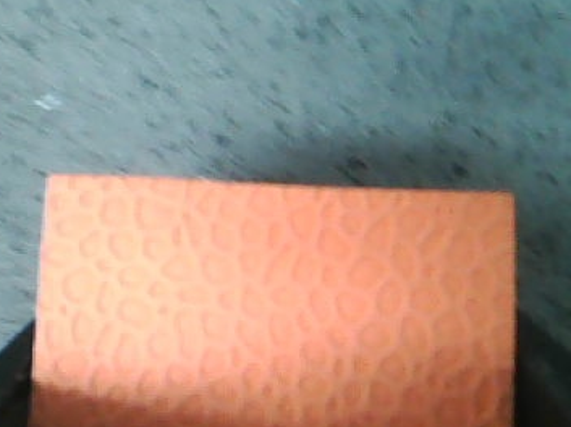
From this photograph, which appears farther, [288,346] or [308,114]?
[308,114]

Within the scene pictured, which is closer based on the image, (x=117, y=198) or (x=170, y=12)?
(x=117, y=198)

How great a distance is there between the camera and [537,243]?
0.186m

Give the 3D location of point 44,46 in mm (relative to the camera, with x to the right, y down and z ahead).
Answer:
(-60, -42, 195)

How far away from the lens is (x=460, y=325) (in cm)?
9.6

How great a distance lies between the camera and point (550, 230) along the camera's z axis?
0.186m

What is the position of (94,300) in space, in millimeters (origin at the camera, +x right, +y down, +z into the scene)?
(-23, 10, 96)

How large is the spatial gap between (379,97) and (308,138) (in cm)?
2.0

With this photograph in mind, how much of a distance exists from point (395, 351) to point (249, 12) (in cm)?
12.1

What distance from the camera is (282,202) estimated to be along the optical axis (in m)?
0.099

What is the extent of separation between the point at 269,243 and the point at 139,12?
0.116 metres

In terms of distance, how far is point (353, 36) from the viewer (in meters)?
0.193

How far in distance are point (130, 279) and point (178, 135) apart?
9.9cm

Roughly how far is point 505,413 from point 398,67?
4.73 inches

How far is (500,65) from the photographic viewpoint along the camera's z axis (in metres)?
0.191

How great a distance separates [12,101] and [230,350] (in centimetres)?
12.5

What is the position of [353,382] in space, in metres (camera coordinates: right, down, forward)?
(0.008, 0.019, 0.093)

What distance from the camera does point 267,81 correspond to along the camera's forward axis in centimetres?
19.2

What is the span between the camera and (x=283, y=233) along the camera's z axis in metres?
0.098

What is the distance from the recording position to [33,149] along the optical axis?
0.193 meters

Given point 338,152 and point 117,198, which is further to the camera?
point 338,152
